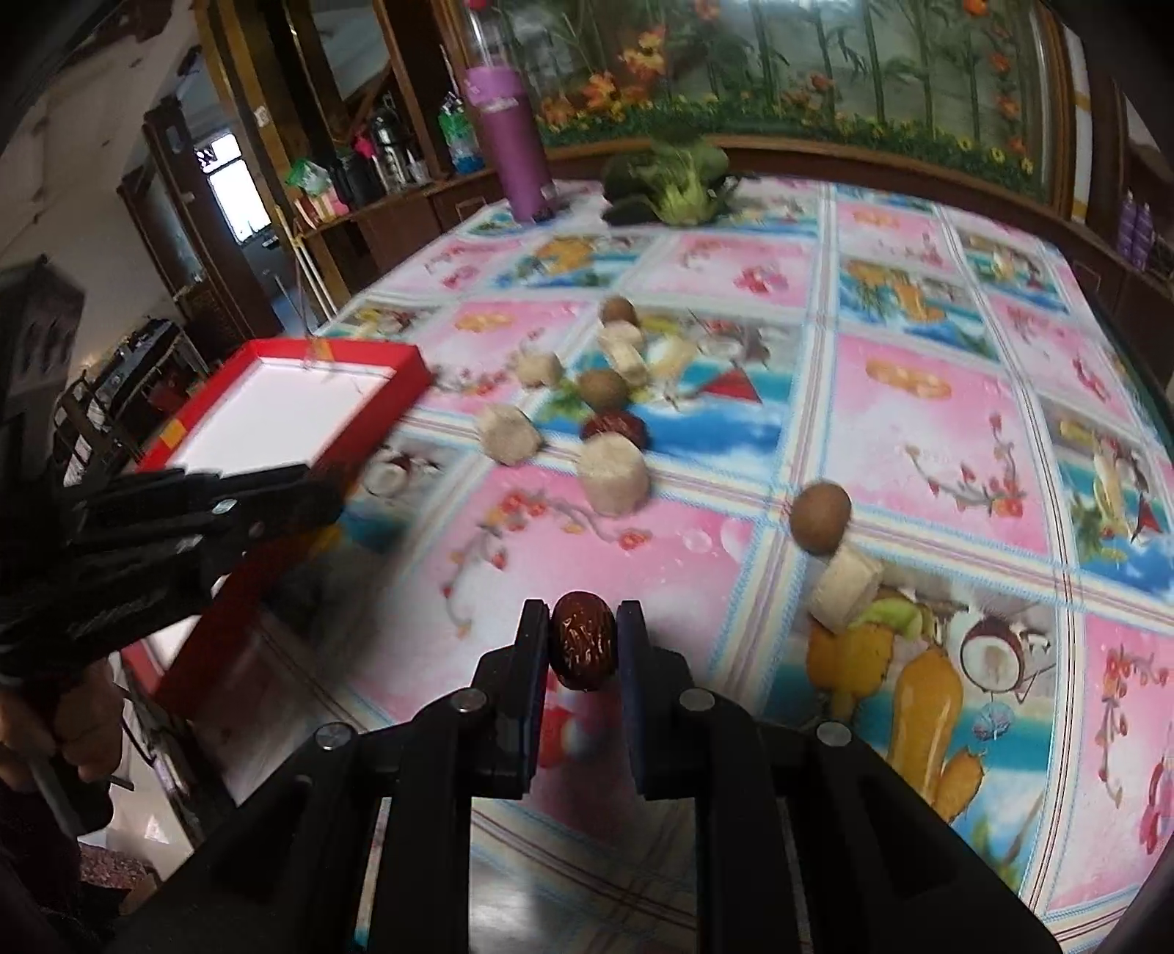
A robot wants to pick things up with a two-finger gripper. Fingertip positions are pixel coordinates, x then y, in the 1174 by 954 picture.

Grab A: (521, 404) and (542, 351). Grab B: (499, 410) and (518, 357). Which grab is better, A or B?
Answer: A

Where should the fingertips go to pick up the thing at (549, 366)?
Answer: [[528, 350], [555, 404]]

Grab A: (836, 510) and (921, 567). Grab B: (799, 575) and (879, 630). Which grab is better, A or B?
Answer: B

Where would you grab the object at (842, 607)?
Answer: [[793, 569], [886, 634]]

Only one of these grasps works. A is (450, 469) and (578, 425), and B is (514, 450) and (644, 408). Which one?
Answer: A

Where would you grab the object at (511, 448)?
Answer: [[478, 477], [543, 417]]

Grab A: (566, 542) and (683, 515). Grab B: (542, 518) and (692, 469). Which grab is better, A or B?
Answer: B

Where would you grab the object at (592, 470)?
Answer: [[560, 500], [674, 474]]

